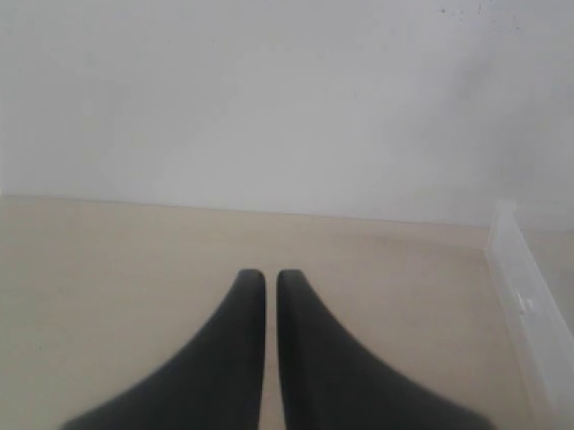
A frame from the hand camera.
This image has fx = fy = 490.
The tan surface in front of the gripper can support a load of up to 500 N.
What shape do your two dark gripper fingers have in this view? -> Long and tapered, like triangles
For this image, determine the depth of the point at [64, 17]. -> Looks like 57.7 centimetres.
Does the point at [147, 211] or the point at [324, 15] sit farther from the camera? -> It's the point at [147, 211].
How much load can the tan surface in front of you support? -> The tan surface can support up to 500 N.
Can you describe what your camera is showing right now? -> Two dark gripper fingers reach over an empty, light tan surface, with a plain pale wall behind it and a low whitish panel on the right.
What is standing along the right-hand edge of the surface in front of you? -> A low, whitish panel
